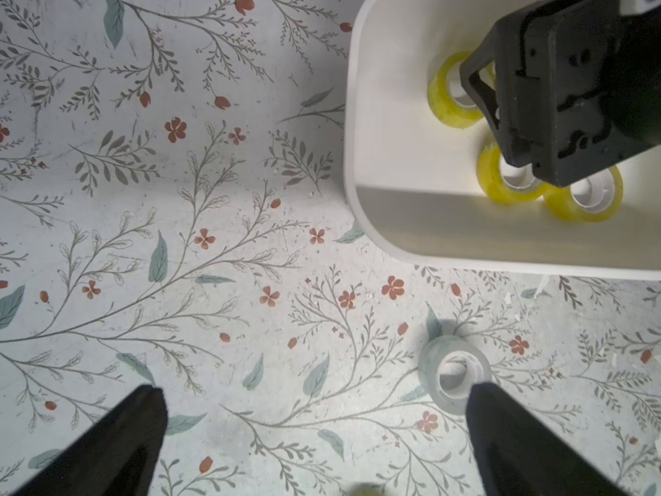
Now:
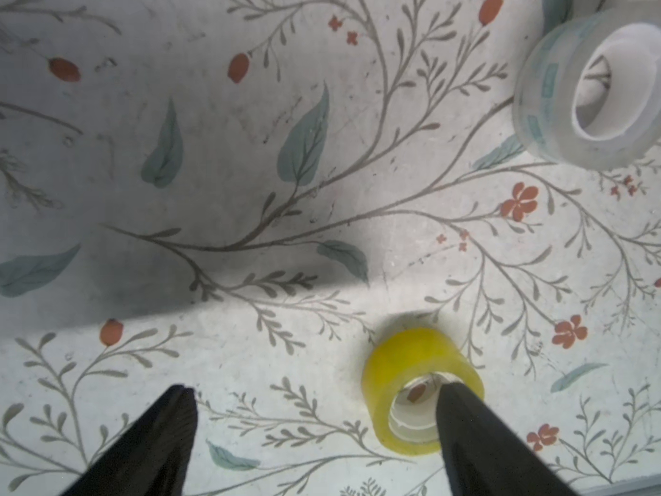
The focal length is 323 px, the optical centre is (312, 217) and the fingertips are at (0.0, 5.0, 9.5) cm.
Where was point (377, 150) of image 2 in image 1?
[351, 385]
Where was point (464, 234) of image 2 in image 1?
[397, 436]
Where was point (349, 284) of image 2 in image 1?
[333, 457]
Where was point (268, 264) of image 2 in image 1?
[291, 437]
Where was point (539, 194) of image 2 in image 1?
[438, 419]
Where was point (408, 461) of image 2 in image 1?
out of view
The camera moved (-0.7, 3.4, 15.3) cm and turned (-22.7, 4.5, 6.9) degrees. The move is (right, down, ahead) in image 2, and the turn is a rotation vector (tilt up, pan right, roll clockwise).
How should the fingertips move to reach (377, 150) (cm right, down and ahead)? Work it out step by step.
In image 1: (351, 385)
Lens distortion: small, but non-square pixels can throw off triangulation
Depth by eye ≈ 11.4 cm
Right of the camera ≈ 2.3 cm
Down from the camera ≈ -2.2 cm
Offset = (right, down, depth) − fingertips = (2.3, -2.2, 11.4) − (0.0, 5.0, 9.5) = (2.3, -7.2, 1.9) cm
If I closed now, would that point be between the fingertips? no
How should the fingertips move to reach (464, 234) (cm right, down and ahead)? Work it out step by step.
In image 1: (397, 436)
Lens distortion: small
Corrected for the turn = (397, 436) rotated by (22.7, -4.5, -6.9) degrees = (374, 273)
Shift in x = 374 − 464 = -90 px
Pixels from centre = 374 − 312 = 62 px
Depth = (focal length × move right − pixels from centre × move ahead) ÷ shift = (323 × (-0.7) − 62 × 15.3) ÷ (-90) = (-226.1 − 948.6) ÷ (-90) = -1174.7 ÷ (-90) = 13.1 cm
Right of the camera = (x − centre x) × depth ÷ focal length = (464 − 312) × 13.1 ÷ 323 = 6.2 cm
Down from the camera = (y − centre y) × depth ÷ focal length = (234 − 217) × 13.1 ÷ 323 = 0.7 cm
Offset = (right, down, depth) − fingertips = (6.2, 0.7, 13.1) − (0.0, 5.0, 9.5) = (6.2, -4.3, 3.6) cm
If I closed now, would that point be between the fingertips? no
